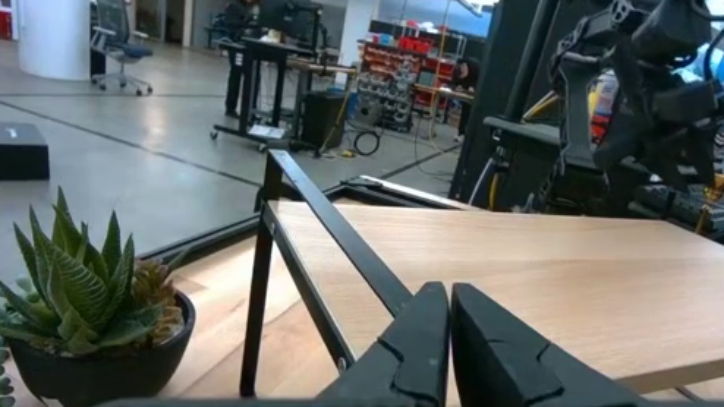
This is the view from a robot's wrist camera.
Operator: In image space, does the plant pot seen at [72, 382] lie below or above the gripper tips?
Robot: In the camera image, the plant pot seen at [72, 382] is below the gripper tips.
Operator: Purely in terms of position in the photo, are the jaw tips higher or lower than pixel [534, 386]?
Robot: The jaw tips are higher in the photo.
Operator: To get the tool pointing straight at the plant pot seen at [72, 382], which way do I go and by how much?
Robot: For a straight-on approach to the plant pot seen at [72, 382], shift the end effector 21.8 centimeters left and 13.9 centimeters down.
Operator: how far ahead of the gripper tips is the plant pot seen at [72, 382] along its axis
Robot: To be level with the plant pot seen at [72, 382], the gripper must still advance 14.1 centimeters.
